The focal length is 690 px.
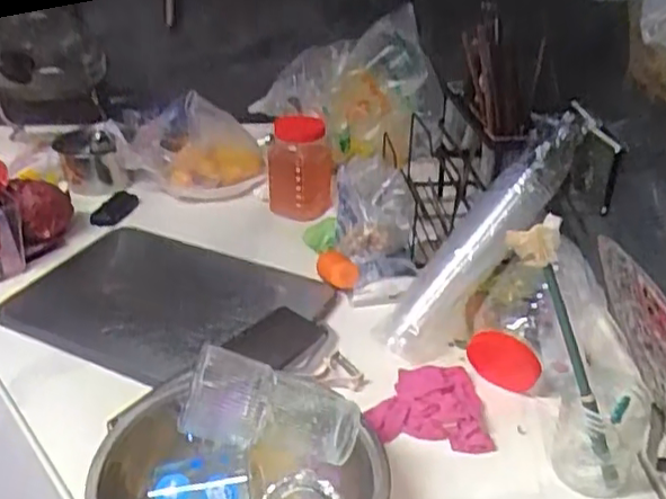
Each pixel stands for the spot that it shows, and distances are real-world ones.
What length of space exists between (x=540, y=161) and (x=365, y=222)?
10.63 inches

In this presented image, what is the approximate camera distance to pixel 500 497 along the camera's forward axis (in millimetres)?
734

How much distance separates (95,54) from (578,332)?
1060mm

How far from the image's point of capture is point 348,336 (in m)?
0.95

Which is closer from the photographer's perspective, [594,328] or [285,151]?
[594,328]

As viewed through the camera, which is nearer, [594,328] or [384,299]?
[594,328]

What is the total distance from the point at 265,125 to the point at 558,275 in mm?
755

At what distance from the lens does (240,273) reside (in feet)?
3.67

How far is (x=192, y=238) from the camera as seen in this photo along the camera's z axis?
1.23 metres

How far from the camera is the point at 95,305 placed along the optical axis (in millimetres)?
1011

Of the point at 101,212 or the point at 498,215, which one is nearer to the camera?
the point at 498,215

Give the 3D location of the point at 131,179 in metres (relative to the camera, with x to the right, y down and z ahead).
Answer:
(-0.406, -0.141, 1.366)

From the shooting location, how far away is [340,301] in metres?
1.05

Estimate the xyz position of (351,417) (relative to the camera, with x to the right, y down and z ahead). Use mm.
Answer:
(17, 166, 679)

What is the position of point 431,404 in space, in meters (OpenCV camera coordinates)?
(0.117, 0.186, 0.832)

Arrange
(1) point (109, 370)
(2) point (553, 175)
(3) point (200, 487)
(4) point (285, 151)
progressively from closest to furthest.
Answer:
(3) point (200, 487) → (1) point (109, 370) → (2) point (553, 175) → (4) point (285, 151)

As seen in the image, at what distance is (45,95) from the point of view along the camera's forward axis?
1.61 m

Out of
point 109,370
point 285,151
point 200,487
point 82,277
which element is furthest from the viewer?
point 285,151

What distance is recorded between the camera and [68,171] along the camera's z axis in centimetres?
132.8

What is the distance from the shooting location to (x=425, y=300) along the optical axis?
3.113 ft

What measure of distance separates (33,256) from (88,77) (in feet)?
1.46

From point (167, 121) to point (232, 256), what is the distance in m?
0.49

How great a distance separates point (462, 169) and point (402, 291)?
0.39 metres
